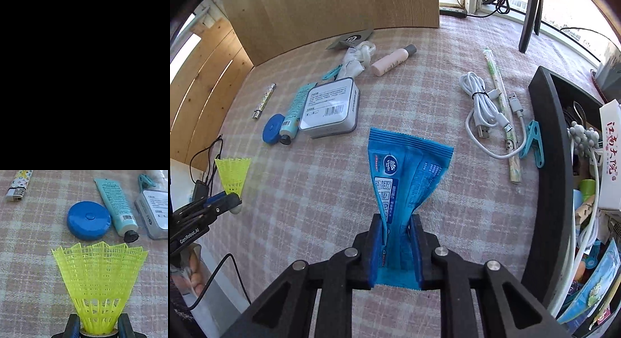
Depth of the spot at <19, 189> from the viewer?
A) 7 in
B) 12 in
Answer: A
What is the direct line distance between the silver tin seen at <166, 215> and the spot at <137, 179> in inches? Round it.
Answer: 4 in
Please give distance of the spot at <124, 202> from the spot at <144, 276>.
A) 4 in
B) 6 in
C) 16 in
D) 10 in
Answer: A
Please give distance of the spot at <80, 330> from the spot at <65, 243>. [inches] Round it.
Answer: 4 in
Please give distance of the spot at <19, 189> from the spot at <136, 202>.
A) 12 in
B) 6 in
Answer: B
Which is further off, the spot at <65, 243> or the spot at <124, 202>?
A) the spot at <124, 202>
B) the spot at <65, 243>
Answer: A
